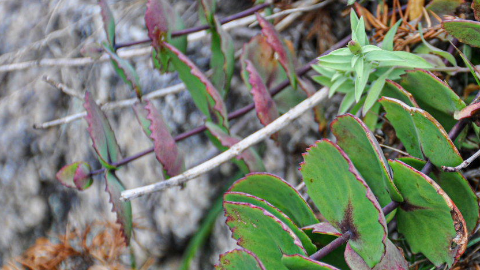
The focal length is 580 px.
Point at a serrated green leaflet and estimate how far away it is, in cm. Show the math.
Location: (345, 199)
Endpoints: (311, 146), (381, 259)
Apparent size = sqrt((381 - 311)**2 + (259 - 146)**2) = 133 px
Real size ~ 4.4 cm
Depth = focal length * real size / apparent size = 580 * 4.4 / 133 = 19.2 cm
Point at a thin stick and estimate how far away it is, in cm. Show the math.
Location: (232, 149)
Endpoints: (125, 201), (327, 94)
Apparent size = sqrt((327 - 125)**2 + (201 - 94)**2) = 229 px
Real size ~ 9.7 cm
Depth = focal length * real size / apparent size = 580 * 9.7 / 229 = 24.6 cm
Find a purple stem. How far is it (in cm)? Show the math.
Location: (232, 114)
Endpoints: (89, 173), (348, 41)
Apparent size = sqrt((348 - 89)**2 + (173 - 41)**2) = 291 px
Real size ~ 13.6 cm
Depth = focal length * real size / apparent size = 580 * 13.6 / 291 = 27.1 cm
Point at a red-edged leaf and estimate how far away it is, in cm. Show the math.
Location: (199, 87)
Endpoints: (167, 42), (227, 129)
Apparent size = sqrt((227 - 167)**2 + (129 - 42)**2) = 106 px
Real size ~ 4.4 cm
Depth = focal length * real size / apparent size = 580 * 4.4 / 106 = 24.1 cm
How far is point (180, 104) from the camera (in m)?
0.33
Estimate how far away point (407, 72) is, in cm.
21.9
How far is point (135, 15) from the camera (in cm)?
35.5
